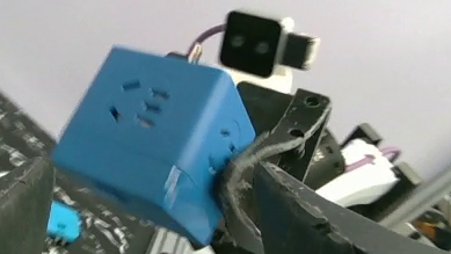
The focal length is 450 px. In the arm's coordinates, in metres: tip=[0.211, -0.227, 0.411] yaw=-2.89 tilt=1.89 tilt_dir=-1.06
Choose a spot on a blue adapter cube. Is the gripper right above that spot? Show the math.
Blue adapter cube: pixel (159, 123)
Where the gripper would land: (136, 192)
Gap right in the image ≈ -0.002 m
Gap up in the image ≈ 0.023 m
Image right, in the arm's axes = (cos(yaw), sin(yaw)) = (cos(-2.89), sin(-2.89)) = (-0.969, -0.249)
Image up, in the arm's axes = (-sin(yaw), cos(yaw)) = (0.249, -0.969)
Move = gap right × image right + gap up × image up = -0.002 × (-0.969, -0.249) + 0.023 × (0.249, -0.969) = (0.008, -0.022) m
New position = tip + move = (0.211, -0.227) + (0.008, -0.022) = (0.219, -0.249) m
Length of the move = √(0.008² + (-0.022)²) = 0.023 m
Lined up (within 0.02 m)? 0.023 ≥ 0.02, so no
